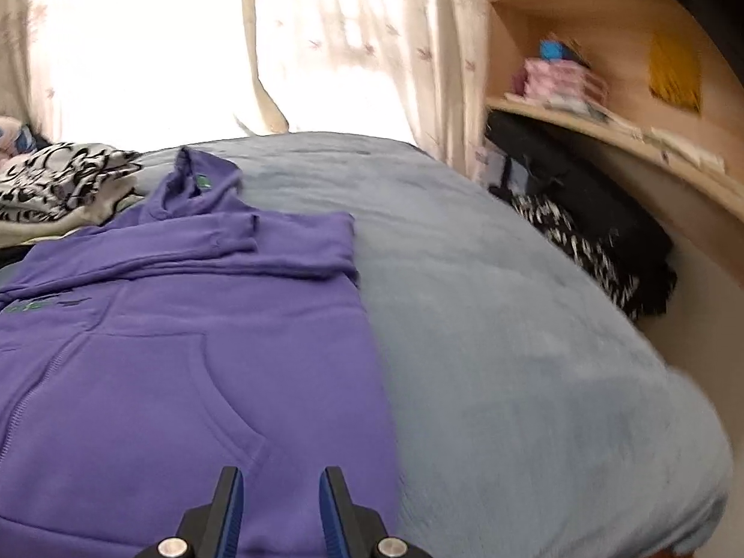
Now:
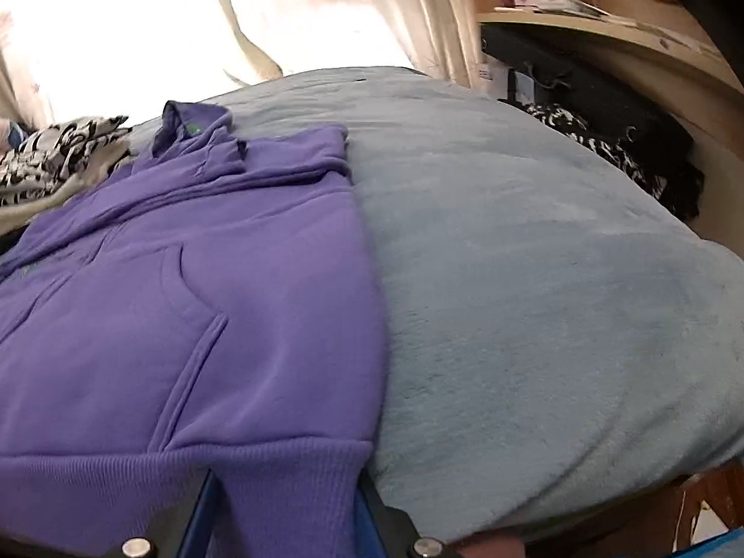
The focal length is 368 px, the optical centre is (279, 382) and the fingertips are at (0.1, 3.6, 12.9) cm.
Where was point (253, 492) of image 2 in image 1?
out of view
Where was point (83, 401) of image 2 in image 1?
[136, 498]
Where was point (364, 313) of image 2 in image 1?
[379, 451]
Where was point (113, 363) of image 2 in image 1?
[162, 465]
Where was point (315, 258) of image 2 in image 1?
[338, 388]
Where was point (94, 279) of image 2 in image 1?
[116, 351]
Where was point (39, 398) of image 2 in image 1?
[81, 480]
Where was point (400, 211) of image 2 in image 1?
[403, 330]
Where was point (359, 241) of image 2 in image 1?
[377, 376]
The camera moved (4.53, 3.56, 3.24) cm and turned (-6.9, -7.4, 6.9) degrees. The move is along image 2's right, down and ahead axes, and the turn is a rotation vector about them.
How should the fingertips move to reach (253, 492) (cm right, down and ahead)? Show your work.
Same point in image 1: out of view, so can't triangulate
Depth by eye ≈ 10.8 cm
Right of the camera = (x - centre x) * depth / focal length = (253 - 279) * 10.8 / 368 = -0.8 cm
Down from the camera = (y - centre y) * depth / focal length = (492 - 382) * 10.8 / 368 = 3.2 cm
Offset = (right, down, depth) - fingertips = (-0.8, 3.2, 10.8) - (0.1, 3.6, 12.9) = (-0.9, -0.4, -2.1) cm
If I closed now, would that point be between the fingertips? yes
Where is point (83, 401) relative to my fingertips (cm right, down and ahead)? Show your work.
Same point in image 1: (136, 498)
Lens distortion: too large to triangulate
Depth by eye ≈ 15.4 cm
Right of the camera ≈ -9.2 cm
Down from the camera ≈ 0.9 cm
Offset = (right, down, depth) - fingertips = (-9.2, 0.9, 15.4) - (0.1, 3.6, 12.9) = (-9.3, -2.7, 2.5) cm
If I closed now, would that point be between the fingertips? no
